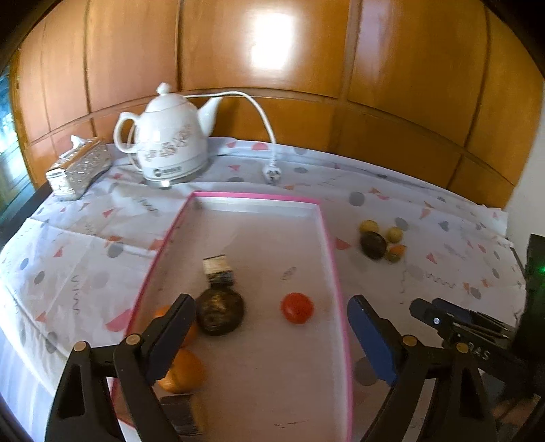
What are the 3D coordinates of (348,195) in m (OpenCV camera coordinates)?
(0.139, -0.073, 0.348)

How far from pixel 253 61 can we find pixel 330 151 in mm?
280

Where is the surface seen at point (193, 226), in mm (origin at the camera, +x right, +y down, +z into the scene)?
(-107, -14, 278)

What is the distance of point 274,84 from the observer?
0.366 meters

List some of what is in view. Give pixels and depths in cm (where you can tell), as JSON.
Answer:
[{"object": "red tomato", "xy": [297, 308], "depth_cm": 18.0}, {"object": "dark avocado", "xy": [220, 315], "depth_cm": 16.7}, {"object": "pink-rimmed box", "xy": [324, 236], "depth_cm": 24.4}, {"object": "white electric kettle", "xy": [170, 143], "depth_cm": 30.9}, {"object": "silver tissue box", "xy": [78, 170]}]

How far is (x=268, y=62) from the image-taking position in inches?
12.97

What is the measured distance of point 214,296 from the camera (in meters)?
0.175

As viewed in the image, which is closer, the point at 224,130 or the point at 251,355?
the point at 251,355

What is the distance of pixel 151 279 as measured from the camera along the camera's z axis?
0.186 metres

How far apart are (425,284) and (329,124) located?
15.11 inches

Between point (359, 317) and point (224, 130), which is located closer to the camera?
point (359, 317)

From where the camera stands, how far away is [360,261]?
10.13 inches

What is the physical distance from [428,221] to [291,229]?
30.5 centimetres

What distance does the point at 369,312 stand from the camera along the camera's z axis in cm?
9.0

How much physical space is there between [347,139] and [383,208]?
19.9cm

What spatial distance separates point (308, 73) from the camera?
33.8 cm

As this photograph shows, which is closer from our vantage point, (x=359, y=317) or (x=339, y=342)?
(x=359, y=317)

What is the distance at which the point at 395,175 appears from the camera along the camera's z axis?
44.6 cm
